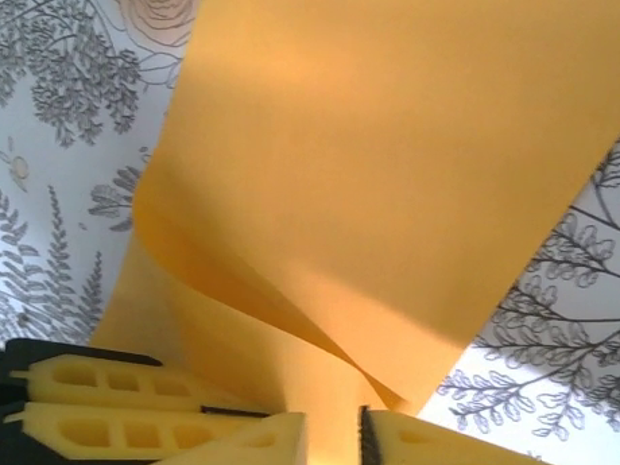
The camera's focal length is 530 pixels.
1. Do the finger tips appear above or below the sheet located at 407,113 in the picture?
below
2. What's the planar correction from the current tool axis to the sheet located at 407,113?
right 1.5 centimetres, up 4.8 centimetres
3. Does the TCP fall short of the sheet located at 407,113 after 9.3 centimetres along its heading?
no
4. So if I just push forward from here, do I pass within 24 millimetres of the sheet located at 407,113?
no
